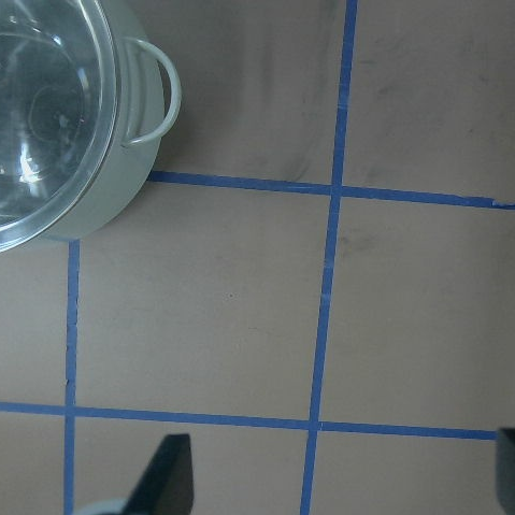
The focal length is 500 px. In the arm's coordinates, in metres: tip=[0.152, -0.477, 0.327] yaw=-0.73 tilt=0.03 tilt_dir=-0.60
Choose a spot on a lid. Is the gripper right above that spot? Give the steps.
Lid: at (36, 63)
Going straight down, the gripper lands at: (305, 288)
Offset right in the image: about -0.219 m
Offset up in the image: about 0.198 m
Image right, in the arm's axes = (cos(yaw), sin(yaw)) = (cos(-0.73), sin(-0.73)) = (0.745, -0.667)
Image up, in the arm's axes = (-sin(yaw), cos(yaw)) = (0.667, 0.745)
Move = offset right * image right + offset up * image up = -0.219 * (0.745, -0.667) + 0.198 * (0.667, 0.745) = (-0.031, 0.294) m
New position = tip + move = (0.152, -0.477) + (-0.031, 0.294) = (0.121, -0.183) m
Length of the move = sqrt((-0.031)^2 + 0.294^2) = 0.296 m
Lined up (within 0.02 m)? 0.296 >= 0.02, so no
